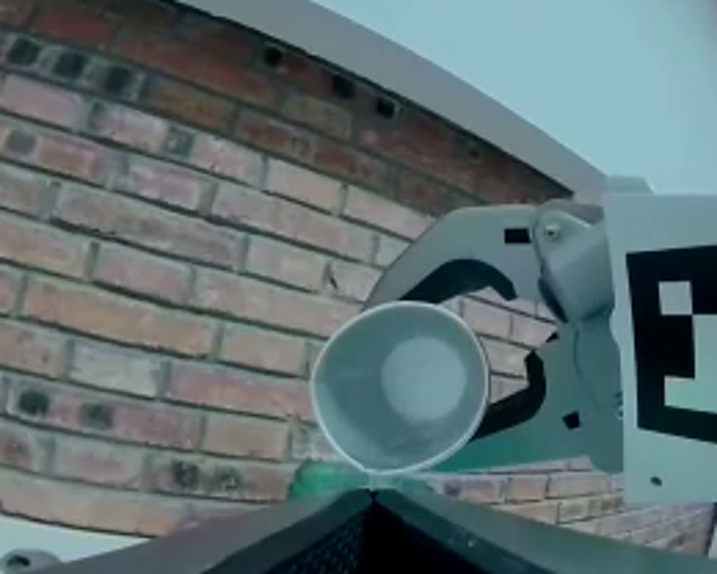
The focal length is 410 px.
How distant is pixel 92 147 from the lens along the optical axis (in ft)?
1.502

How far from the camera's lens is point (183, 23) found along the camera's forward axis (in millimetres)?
510

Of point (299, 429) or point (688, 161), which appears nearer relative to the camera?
point (299, 429)

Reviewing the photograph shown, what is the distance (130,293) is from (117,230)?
0.079 metres

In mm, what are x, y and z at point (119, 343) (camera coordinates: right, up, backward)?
(-285, -67, -461)

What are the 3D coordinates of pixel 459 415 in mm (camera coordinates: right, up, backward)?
(43, -56, -173)

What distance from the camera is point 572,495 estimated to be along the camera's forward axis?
0.795m

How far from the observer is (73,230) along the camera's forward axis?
1.461 ft

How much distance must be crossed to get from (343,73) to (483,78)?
216mm

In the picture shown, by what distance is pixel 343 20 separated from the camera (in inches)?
18.26

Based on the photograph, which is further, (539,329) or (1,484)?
(539,329)

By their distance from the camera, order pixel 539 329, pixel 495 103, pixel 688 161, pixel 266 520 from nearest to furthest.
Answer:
pixel 266 520, pixel 495 103, pixel 539 329, pixel 688 161

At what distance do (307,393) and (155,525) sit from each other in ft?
0.863

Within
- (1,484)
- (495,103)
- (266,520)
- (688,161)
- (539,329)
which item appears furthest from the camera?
(688,161)

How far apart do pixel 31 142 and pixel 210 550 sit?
1.851 feet

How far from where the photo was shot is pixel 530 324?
2.476ft

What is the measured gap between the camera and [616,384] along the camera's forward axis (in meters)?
0.136

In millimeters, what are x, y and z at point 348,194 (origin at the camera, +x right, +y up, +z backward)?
(-14, 136, -605)

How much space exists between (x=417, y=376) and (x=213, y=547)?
13.2 centimetres

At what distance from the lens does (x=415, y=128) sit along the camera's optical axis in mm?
663

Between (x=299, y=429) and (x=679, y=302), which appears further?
(x=299, y=429)

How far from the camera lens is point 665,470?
0.316 ft

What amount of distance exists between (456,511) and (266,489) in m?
0.509
